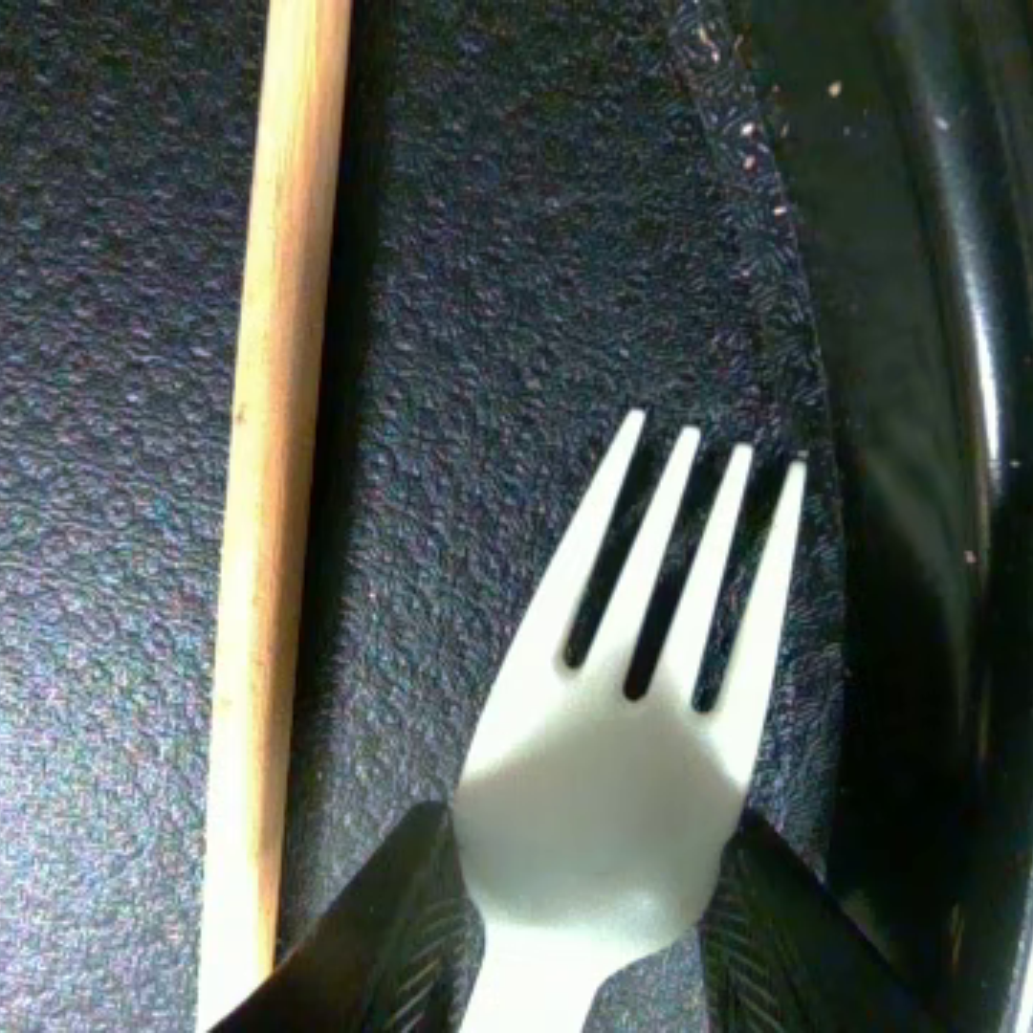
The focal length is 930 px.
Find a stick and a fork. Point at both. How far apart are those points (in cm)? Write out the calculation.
Stick: at (274, 492), depth ≈ 9.1 cm
Fork: at (635, 750), depth ≈ 8.9 cm
Gap in the image plane ≈ 4.3 cm
Depth gap = 9.1 − 8.9 = 0.2 cm
Total distance = √(gap in the image plane² + depth gap²) = √(4.3² + 0.2²) = 4.3 cm
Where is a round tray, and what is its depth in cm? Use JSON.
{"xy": [1022, 431], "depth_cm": 7.5}
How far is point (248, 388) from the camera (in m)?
0.090
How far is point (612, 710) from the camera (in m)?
0.090
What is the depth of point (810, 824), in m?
0.098
